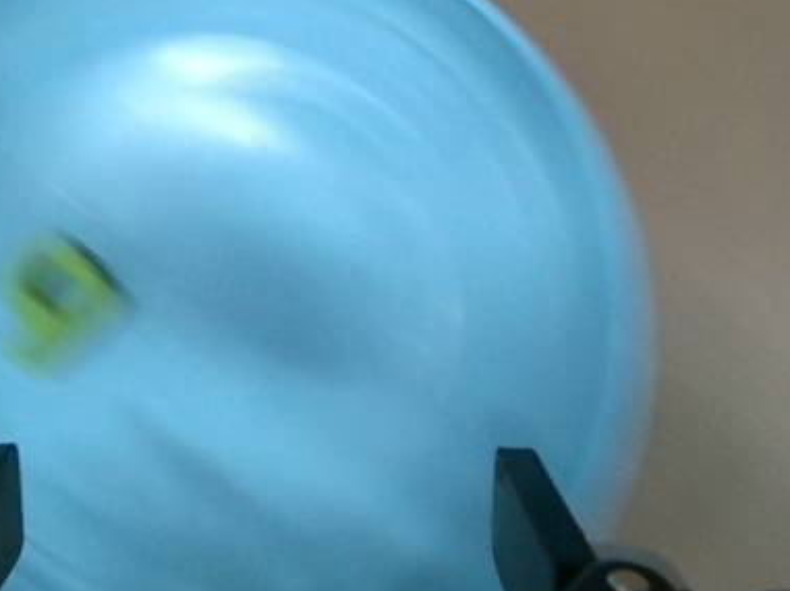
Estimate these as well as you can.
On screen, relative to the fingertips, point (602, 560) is lower.
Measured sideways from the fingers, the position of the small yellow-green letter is 0.052 m to the left.
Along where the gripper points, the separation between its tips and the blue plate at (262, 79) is 0.043 m.
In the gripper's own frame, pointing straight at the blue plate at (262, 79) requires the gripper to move up.
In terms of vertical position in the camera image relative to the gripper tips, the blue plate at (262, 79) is further up.
